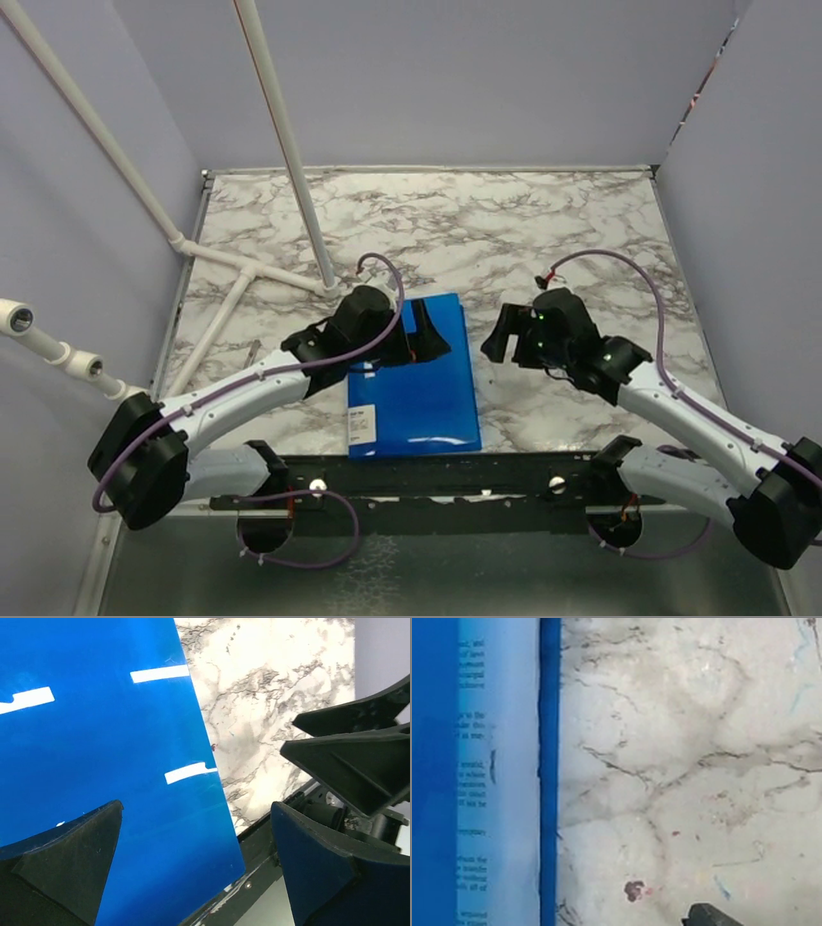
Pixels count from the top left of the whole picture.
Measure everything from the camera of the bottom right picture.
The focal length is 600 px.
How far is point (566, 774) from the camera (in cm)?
25.4
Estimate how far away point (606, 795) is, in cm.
24.8
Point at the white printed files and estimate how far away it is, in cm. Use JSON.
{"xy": [501, 775], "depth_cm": 26.1}
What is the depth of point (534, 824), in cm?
26.3
